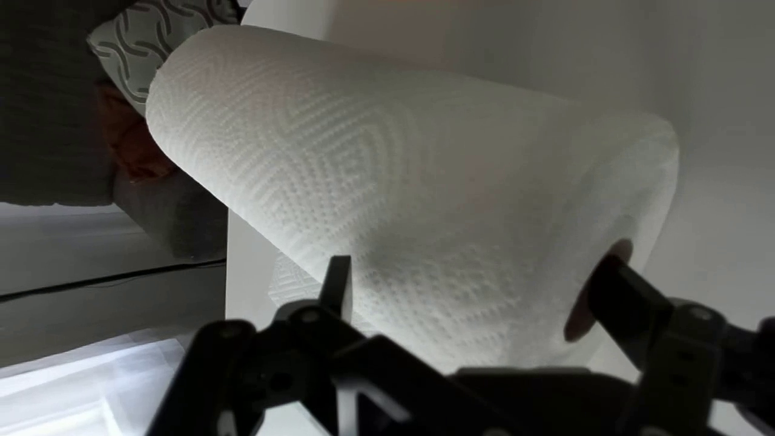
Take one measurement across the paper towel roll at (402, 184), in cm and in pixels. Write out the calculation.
Actual size ~ 10.5 cm
Edge pixels: (371, 326), (428, 70)
Size in pixels = sqrt((428 - 371)**2 + (326 - 70)**2) = 262 px
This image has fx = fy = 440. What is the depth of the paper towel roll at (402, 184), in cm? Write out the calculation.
Distance from the camera = focal length * actual size / size in pixels = 440 * 10.5 / 262 = 17.6 cm
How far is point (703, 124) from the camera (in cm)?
18.5
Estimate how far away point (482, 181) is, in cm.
13.6
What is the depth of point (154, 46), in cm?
122.0
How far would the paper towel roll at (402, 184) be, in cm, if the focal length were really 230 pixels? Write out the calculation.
Distance from the camera = focal length * actual size / size in pixels = 230 * 10.5 / 262 = 9.2 cm
